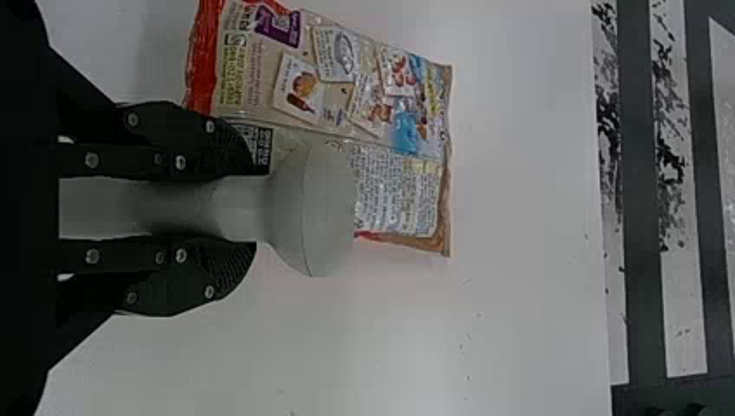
Query: Give me the depth of the spot at (97,338). [inches] A rough figure will do. Leave out the unit.
Result: 9
Query: Give me the depth of the spot at (591,356). [inches] A rough figure will do. Leave out the unit.
Result: 17
Query: Give me the depth of the spot at (448,30). [inches] A rough figure will do. Leave out the unit.
Result: 15
Query: Give me the depth of the spot at (415,312). [inches] A rough figure will do. Leave out the unit.
Result: 13
